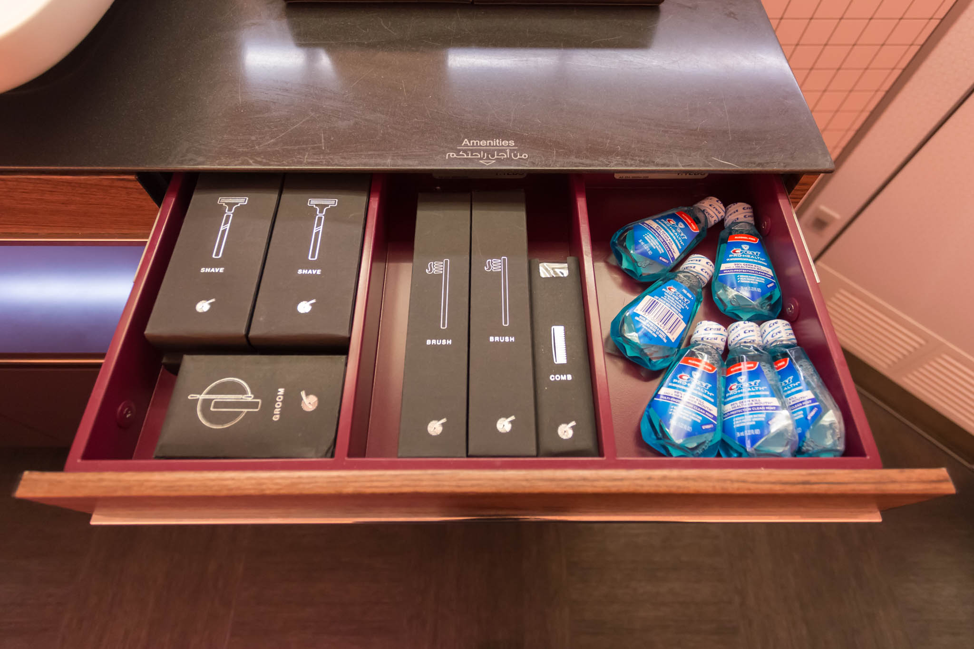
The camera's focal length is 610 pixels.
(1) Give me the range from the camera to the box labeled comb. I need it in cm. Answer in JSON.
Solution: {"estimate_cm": 41.3}
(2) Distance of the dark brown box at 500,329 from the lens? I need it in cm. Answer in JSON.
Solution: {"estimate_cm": 41.2}
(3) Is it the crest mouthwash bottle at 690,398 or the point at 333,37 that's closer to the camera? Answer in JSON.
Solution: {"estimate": "crest mouthwash bottle at 690,398"}
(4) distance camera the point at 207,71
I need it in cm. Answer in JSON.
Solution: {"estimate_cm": 46.8}
